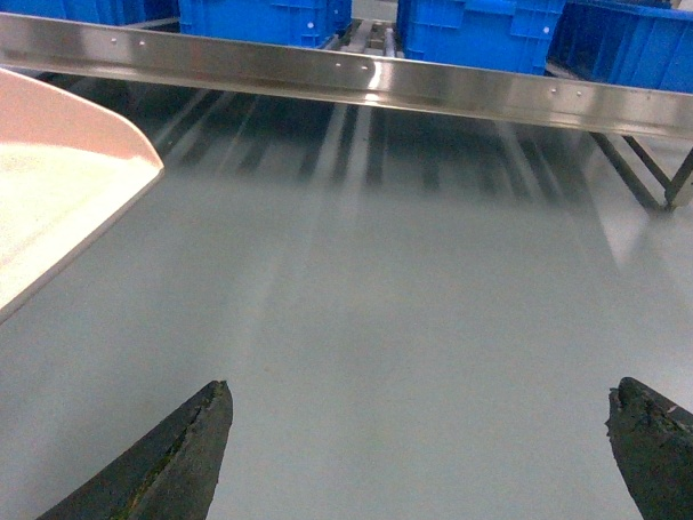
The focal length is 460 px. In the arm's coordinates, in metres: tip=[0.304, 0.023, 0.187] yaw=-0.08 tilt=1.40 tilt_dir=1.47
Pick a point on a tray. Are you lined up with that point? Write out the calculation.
Tray: pixel (67, 184)
Where the gripper would land if lowered straight down: below the image
Error right in the image ≈ -0.196 m
Error up in the image ≈ 0.193 m
Image right, in the arm's axes = (cos(yaw), sin(yaw)) = (cos(-0.08), sin(-0.08)) = (0.997, -0.080)
Image up, in the arm's axes = (-sin(yaw), cos(yaw)) = (0.080, 0.997)
Move = error right * image right + error up * image up = -0.196 * (0.997, -0.080) + 0.193 * (0.080, 0.997) = (-0.180, 0.208) m
Goal = tip + move = (0.304, 0.023) + (-0.180, 0.208) = (0.124, 0.231) m
Length of the move = sqrt((-0.180)^2 + 0.208^2) = 0.275 m
Lined up (within 0.02 m)? 0.275 >= 0.02, so no
